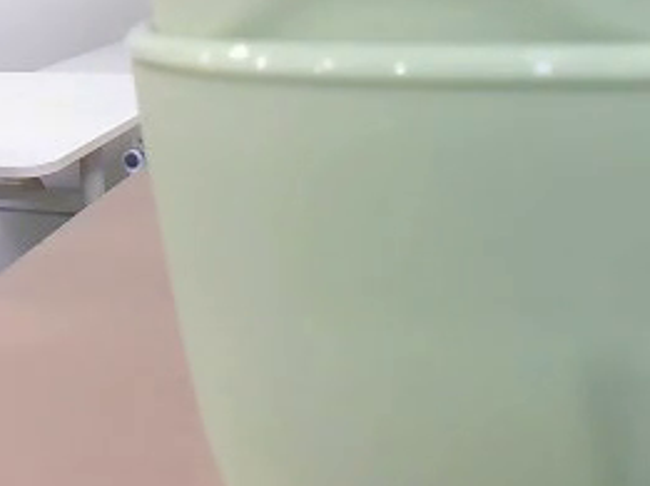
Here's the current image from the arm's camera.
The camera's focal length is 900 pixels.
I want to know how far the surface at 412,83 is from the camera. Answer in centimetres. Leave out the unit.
6.0
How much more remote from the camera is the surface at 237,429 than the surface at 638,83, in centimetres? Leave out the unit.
2.7
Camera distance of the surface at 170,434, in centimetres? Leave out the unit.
51.1
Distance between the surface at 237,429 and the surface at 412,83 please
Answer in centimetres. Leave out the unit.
4.0
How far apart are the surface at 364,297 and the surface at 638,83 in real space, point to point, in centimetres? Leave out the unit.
2.6
